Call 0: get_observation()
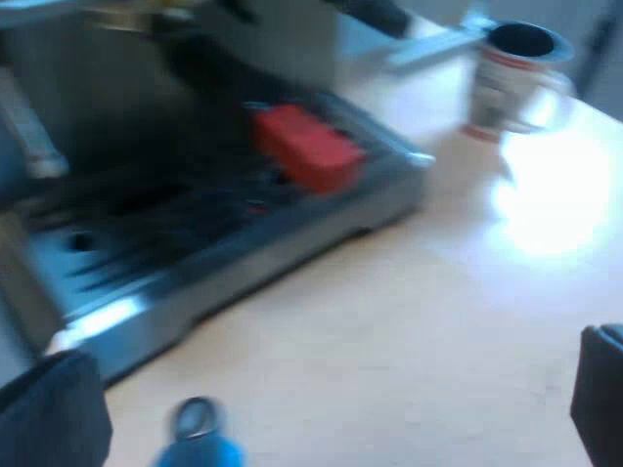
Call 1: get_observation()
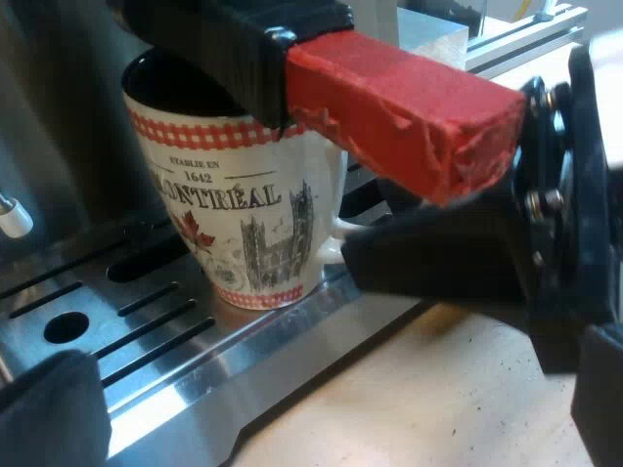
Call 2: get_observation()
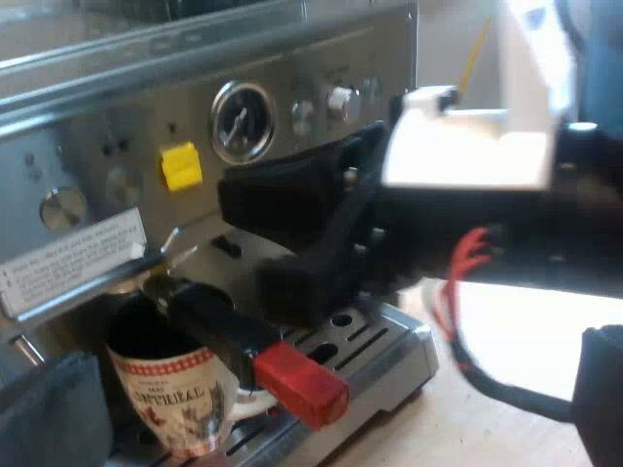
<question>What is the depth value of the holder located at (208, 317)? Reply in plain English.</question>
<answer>Maybe 308mm.</answer>
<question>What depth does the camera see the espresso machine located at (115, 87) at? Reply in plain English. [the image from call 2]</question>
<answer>About 264mm.</answer>
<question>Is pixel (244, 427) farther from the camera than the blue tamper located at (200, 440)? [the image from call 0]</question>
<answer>yes</answer>
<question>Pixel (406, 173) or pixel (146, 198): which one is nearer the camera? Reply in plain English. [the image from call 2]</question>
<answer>Pixel (406, 173) is the nearer one.</answer>
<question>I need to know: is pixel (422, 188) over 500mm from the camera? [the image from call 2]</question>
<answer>no</answer>
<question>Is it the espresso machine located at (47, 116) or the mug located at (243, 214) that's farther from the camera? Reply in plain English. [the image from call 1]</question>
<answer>The espresso machine sits farther back.</answer>
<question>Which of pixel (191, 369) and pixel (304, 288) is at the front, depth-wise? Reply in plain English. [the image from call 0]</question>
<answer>Pixel (191, 369) is closer to the camera.</answer>
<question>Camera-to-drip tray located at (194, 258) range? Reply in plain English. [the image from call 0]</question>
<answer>Approximately 376mm.</answer>
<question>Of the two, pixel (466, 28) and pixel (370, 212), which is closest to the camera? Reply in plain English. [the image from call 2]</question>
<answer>Should be pixel (370, 212).</answer>
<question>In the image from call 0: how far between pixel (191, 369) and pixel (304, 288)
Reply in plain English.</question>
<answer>About 103mm apart.</answer>
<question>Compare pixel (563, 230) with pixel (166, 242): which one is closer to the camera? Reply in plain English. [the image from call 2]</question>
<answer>Pixel (563, 230) is in front.</answer>
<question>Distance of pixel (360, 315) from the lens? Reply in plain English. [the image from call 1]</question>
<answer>About 276mm from the camera.</answer>
